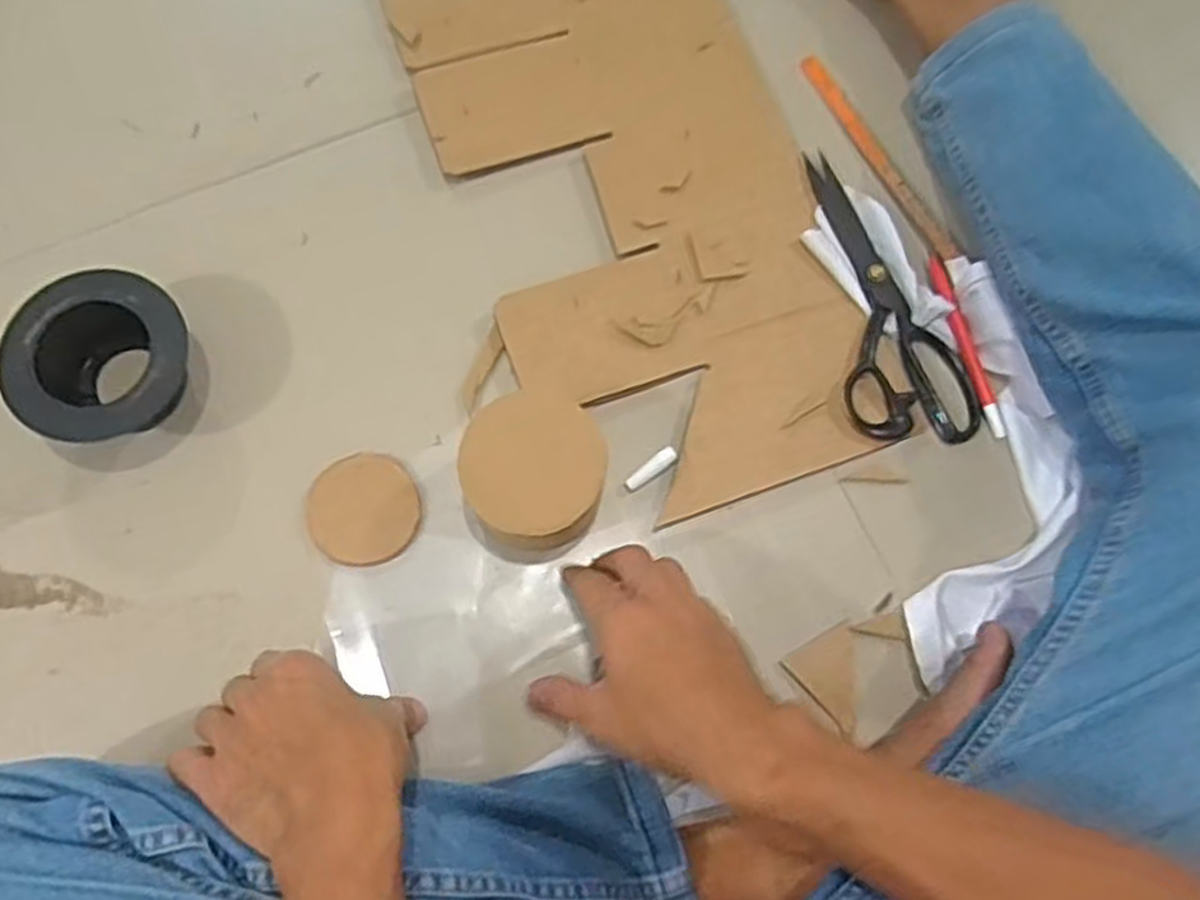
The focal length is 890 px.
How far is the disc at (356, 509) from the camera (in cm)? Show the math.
Edges: (304, 509), (423, 509)
Actual span parallel to the image plane ≈ 7.5 cm
Span in pixels = 423 - 304 = 119 px
Depth = focal length · actual span / span in pixels = 890 · 7.5 / 119 = 56.1 cm
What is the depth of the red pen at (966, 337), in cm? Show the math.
Edges: (930, 255), (1004, 437)
Actual span parallel to the image plane ≈ 13.1 cm
Span in pixels = √((1004 - 930)² + (437 - 255)²) = 196 px
Depth = focal length · actual span / span in pixels = 890 · 13.1 / 196 = 59.5 cm
